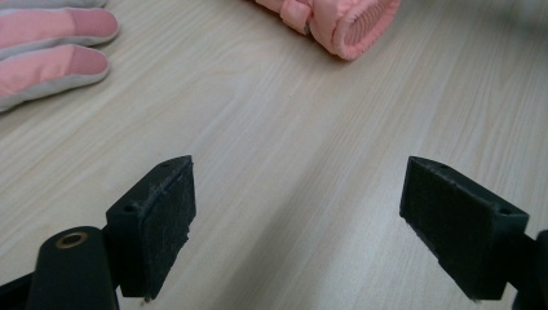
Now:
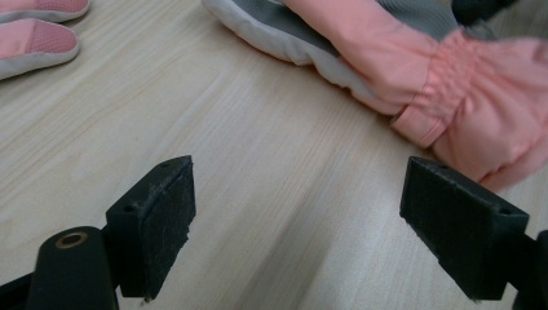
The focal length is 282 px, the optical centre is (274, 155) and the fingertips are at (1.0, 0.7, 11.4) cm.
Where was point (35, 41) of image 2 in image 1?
[73, 64]
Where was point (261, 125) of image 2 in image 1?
[272, 144]
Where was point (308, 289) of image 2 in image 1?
[311, 296]
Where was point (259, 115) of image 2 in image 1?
[270, 136]
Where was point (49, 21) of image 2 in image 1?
[84, 45]
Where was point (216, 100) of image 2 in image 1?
[231, 120]
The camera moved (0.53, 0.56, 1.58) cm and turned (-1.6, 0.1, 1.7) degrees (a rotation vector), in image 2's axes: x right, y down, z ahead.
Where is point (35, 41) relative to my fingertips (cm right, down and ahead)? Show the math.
Same point in image 1: (73, 64)
Lens distortion: small
With the camera's turn undone = (73, 64) rotated by (1.6, -0.1, -1.7) degrees = (68, 61)
Disparity in x = 68 − 35 = 33 px
Pixels from centre = 68 − 274 = -206 px
Depth = (focal length × move right − pixels from centre × move ahead) ÷ disparity = (282 × 0.53 − (-206) × 1.58) ÷ 33 = (149.46 − (-325.48)) ÷ 33 = 474.94 ÷ 33 = 14.4 cm
Right of the camera ≈ -12.4 cm
Down from the camera ≈ -5.9 cm
From the fingertips = (right, down, depth) − fingertips = (-12.4, -5.9, 14.4) − (1.0, 0.7, 11.4) = (-13.4, -6.6, 3.0) cm
Between the fingers? no
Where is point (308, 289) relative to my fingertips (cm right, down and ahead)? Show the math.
Same point in image 1: (311, 296)
Lens distortion: small
With the camera's turn undone = (311, 296) rotated by (1.6, -0.1, -1.7) degrees = (314, 285)
Disparity in x = 314 − 308 = 6 px, too small to triangulate
Depth by eye ≈ 12.7 cm
Right of the camera = (x − centre x) × depth ÷ focal length = (308 − 274) × 12.7 ÷ 282 = 1.5 cm
Down from the camera = (y − centre y) × depth ÷ focal length = (289 − 155) × 12.7 ÷ 282 = 6.0 cm
From the fingertips = (right, down, depth) − fingertips = (1.5, 6.0, 12.7) − (1.0, 0.7, 11.4) = (0.5, 5.3, 1.3) cm
Between the fingers? no
